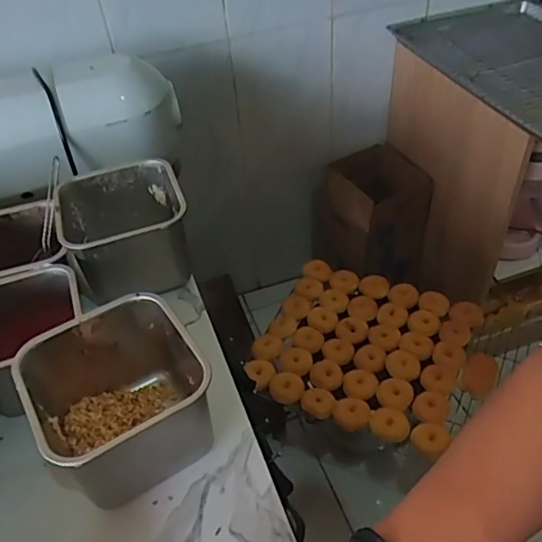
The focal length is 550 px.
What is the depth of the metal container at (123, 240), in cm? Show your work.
Edge pixels: (122, 166), (122, 296)
Physical size ≈ 15.3 cm
Size in pixels = 296 - 166 = 130 px
Depth = focal length * physical size / size in pixels = 550 * 15.3 / 130 = 64.7 cm
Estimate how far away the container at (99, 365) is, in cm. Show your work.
Edge pixels: (37, 449), (208, 363)
Physical size ≈ 16.8 cm
Size in pixels = sqrt((208 - 37)^2 + (449 - 363)^2) = 191 px
Depth = focal length * physical size / size in pixels = 550 * 16.8 / 191 = 48.4 cm
